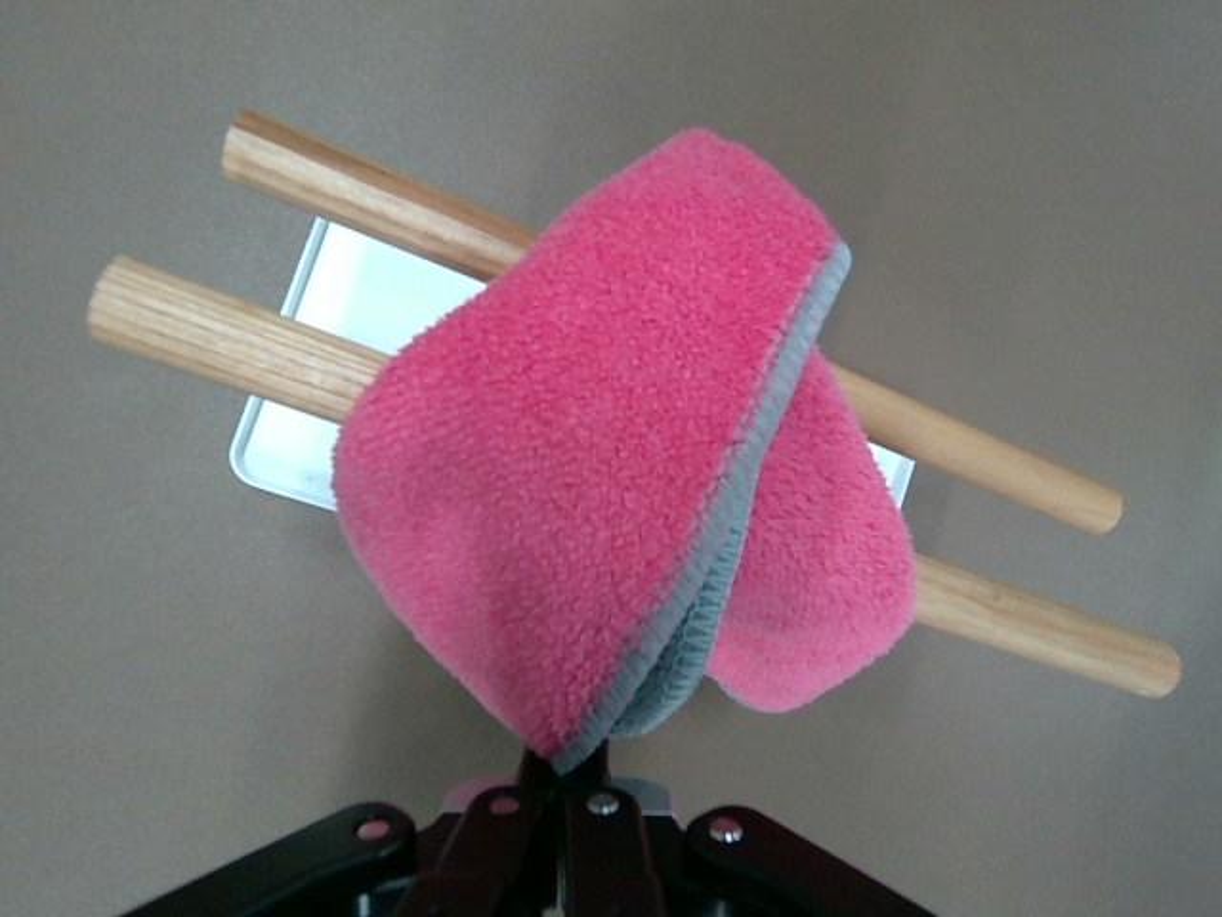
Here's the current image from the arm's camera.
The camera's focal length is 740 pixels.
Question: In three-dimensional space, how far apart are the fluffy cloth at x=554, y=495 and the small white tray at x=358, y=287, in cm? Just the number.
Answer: 16.2

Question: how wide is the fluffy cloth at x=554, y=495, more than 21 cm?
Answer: Nope

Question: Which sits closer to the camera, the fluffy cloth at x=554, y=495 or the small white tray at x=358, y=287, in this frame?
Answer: fluffy cloth

